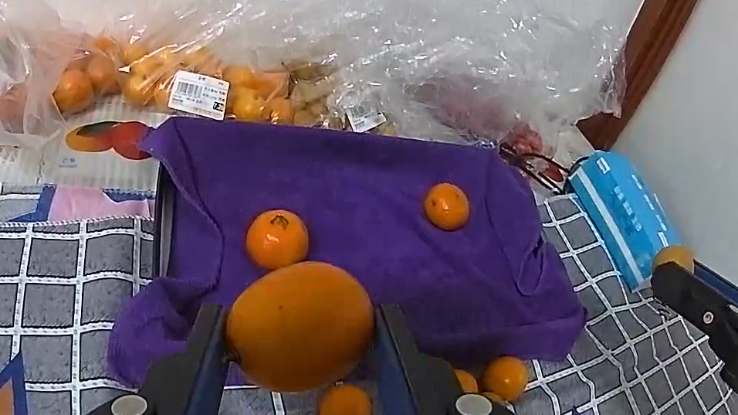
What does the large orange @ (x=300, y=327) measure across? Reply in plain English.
Side to side, the width of the large orange @ (x=300, y=327) is about 3.5 cm.

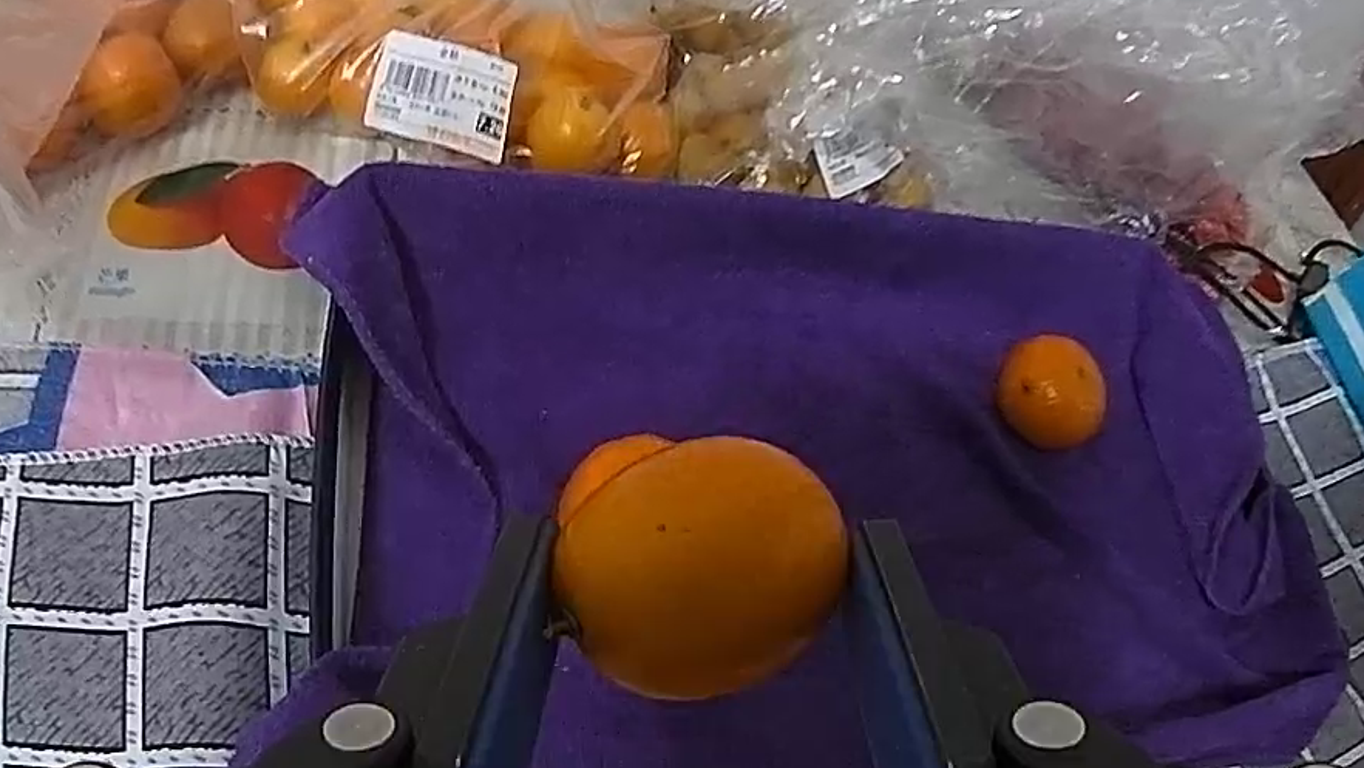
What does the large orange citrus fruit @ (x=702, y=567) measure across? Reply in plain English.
Side to side, the width of the large orange citrus fruit @ (x=702, y=567) is about 3.5 cm.

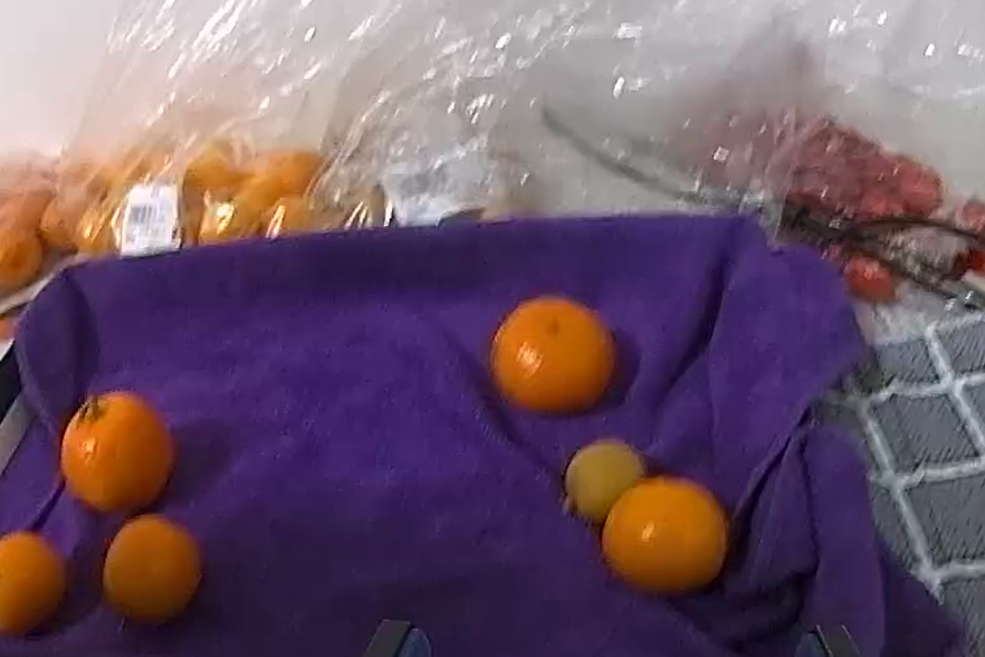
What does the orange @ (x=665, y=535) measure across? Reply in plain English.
Side to side, the width of the orange @ (x=665, y=535) is about 3.5 cm.

